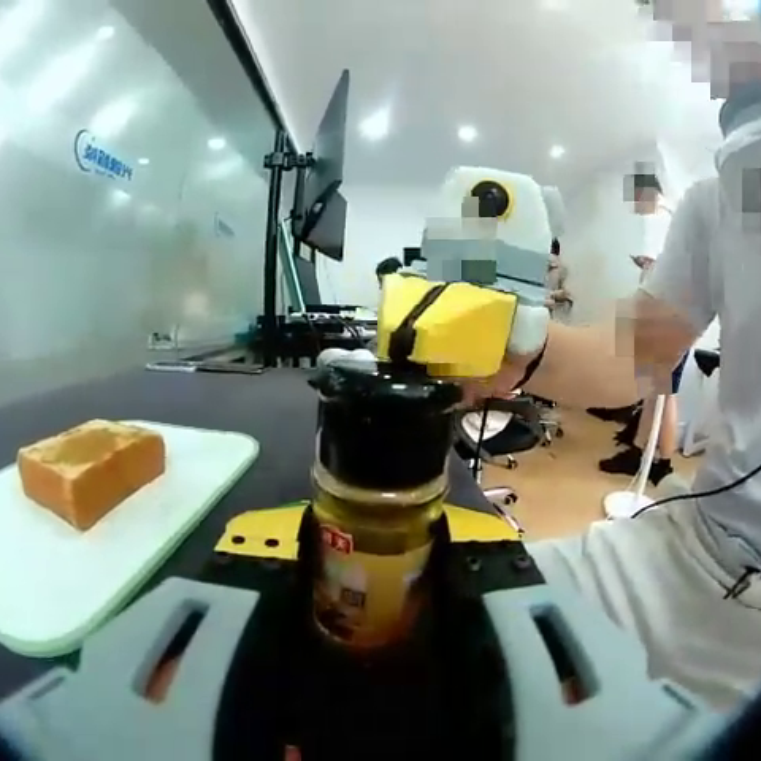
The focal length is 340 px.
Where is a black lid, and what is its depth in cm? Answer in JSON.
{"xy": [386, 419], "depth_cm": 7.4}
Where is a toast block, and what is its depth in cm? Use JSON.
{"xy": [83, 471], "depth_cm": 13.4}
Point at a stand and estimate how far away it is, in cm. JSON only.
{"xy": [628, 503], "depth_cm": 111.8}
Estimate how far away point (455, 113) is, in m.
1.77
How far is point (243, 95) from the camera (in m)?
1.22
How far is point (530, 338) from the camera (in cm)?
13.4
